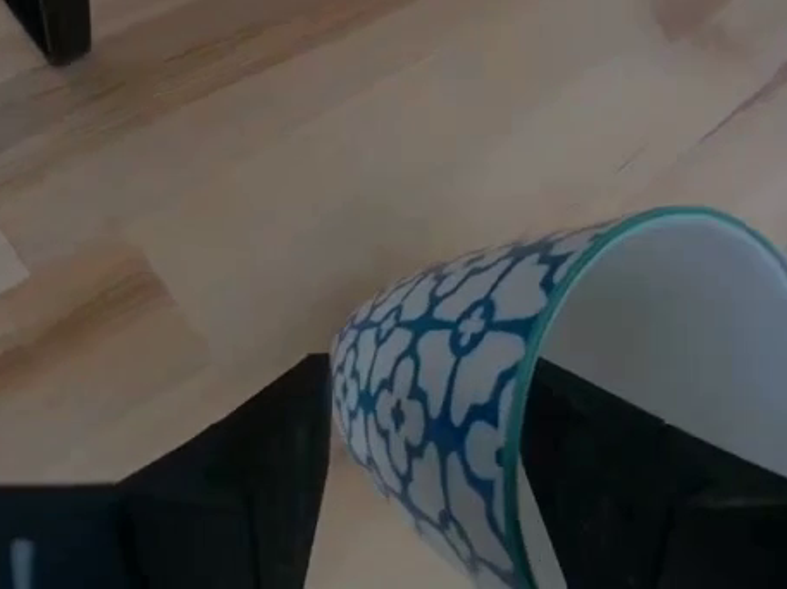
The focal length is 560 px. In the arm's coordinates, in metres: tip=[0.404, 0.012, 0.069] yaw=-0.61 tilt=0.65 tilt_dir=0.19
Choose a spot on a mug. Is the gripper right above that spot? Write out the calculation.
Mug: at (445, 374)
Spot straight below the gripper: (299, 366)
Gap right in the picture: about -0.006 m (as if seen from straight overhead; perspective puts the point's pixel right of the landing spot)
Gap up in the picture: about 0.002 m
Picture right, in the arm's axes = (cos(yaw), sin(yaw)) = (cos(-0.61), sin(-0.61)) = (0.820, -0.573)
Picture up, in the arm's axes = (-sin(yaw), cos(yaw)) = (0.573, 0.820)
Move = gap right * picture right + gap up * picture up = -0.006 * (0.820, -0.573) + 0.002 * (0.573, 0.820) = (-0.004, 0.005) m
New position = tip + move = (0.404, 0.012) + (-0.004, 0.005) = (0.400, 0.017) m
Length of the move = sqrt((-0.004)^2 + 0.005^2) = 0.006 m
Lined up (within 0.02 m)? 0.006 < 0.02, so yes
